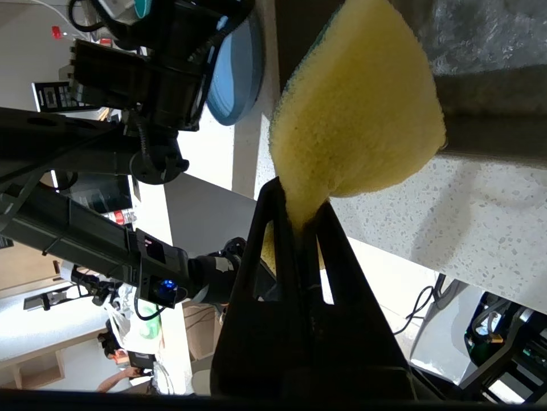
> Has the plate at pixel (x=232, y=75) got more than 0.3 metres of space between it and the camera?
Yep
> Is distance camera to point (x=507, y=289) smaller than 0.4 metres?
Yep
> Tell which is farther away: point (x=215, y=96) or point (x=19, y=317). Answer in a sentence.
Of point (x=215, y=96) and point (x=19, y=317), the one with the larger depth is point (x=19, y=317).
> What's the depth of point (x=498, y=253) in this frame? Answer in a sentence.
The picture puts point (x=498, y=253) at a depth of 0.271 metres.
